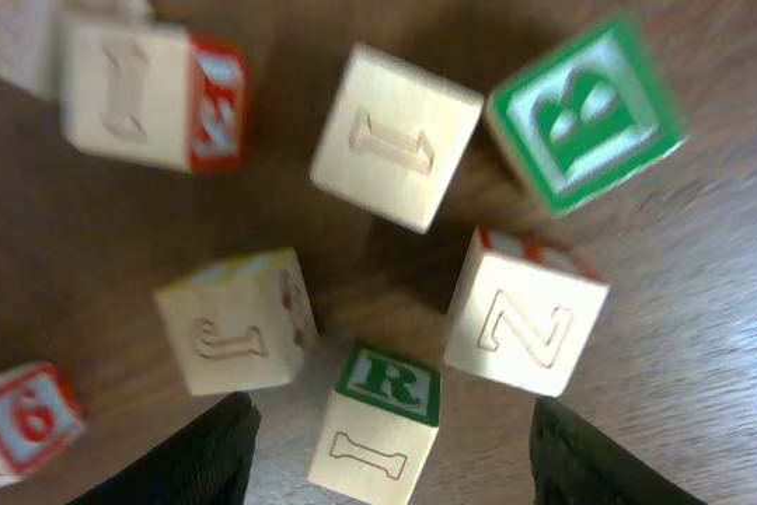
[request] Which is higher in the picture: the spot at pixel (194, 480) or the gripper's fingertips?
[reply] The gripper's fingertips.
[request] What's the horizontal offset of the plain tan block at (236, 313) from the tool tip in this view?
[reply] 3.9 cm left.
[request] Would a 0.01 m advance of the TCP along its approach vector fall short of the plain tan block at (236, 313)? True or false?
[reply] True.
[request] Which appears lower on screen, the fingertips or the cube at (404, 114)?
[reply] The fingertips.
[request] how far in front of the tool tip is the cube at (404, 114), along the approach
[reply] Roughly 2.9 cm.
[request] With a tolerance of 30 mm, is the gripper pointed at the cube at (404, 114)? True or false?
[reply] False.
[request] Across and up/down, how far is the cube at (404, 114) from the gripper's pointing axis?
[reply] 0.3 cm right and 5.7 cm up.
